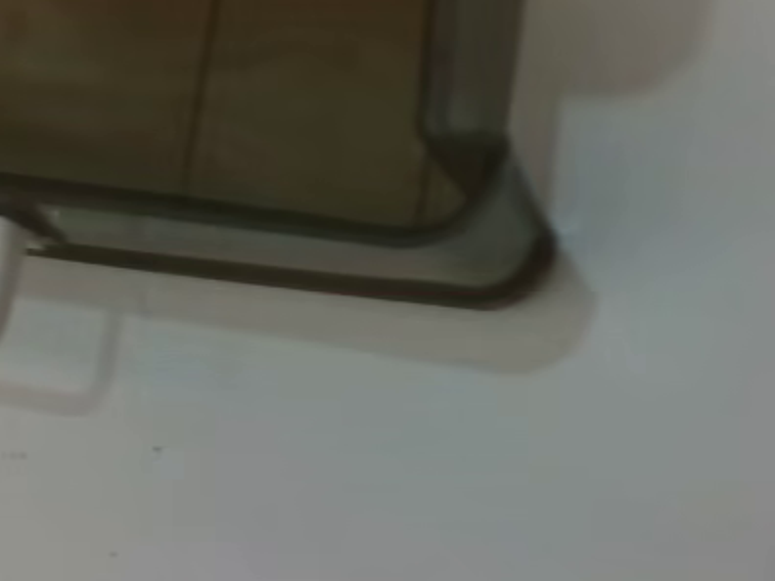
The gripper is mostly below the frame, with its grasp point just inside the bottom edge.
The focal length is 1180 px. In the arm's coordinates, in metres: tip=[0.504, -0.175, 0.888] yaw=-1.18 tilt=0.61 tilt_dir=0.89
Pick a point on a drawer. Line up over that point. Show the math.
Drawer: at (143, 8)
Spot straight below the gripper: (527, 488)
Offset right in the picture ≈ -0.107 m
Offset up in the picture ≈ 0.137 m
Picture right, in the arm's axes = (cos(yaw), sin(yaw)) = (cos(-1.18), sin(-1.18)) = (0.381, -0.925)
Picture up, in the arm's axes = (-sin(yaw), cos(yaw)) = (0.925, 0.381)
Move = offset right × picture right + offset up × picture up = -0.107 × (0.381, -0.925) + 0.137 × (0.925, 0.381) = (0.086, 0.151) m
New position = tip + move = (0.504, -0.175) + (0.086, 0.151) = (0.590, -0.024) m
Length of the move = √(0.086² + 0.151²) = 0.174 m
Already lined up (within 0.02 m)? 0.174 ≥ 0.02, so no
